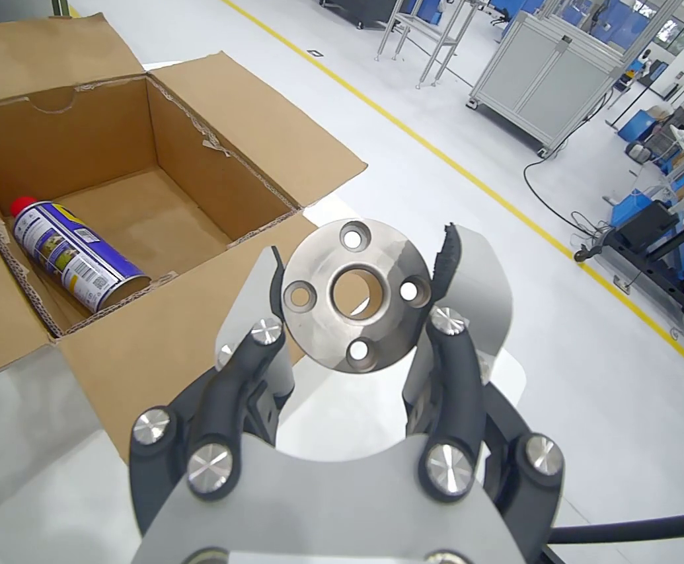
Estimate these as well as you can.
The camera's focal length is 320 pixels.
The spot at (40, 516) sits 0.3m from the camera.
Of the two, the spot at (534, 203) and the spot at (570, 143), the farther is the spot at (570, 143).
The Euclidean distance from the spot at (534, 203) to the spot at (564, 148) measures 1.5m.
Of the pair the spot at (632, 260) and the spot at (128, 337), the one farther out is the spot at (632, 260).
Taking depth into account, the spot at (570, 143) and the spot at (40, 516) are 4.5m apart.
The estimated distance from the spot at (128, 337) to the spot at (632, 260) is 2.6m.
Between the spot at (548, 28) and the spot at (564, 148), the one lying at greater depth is the spot at (564, 148).
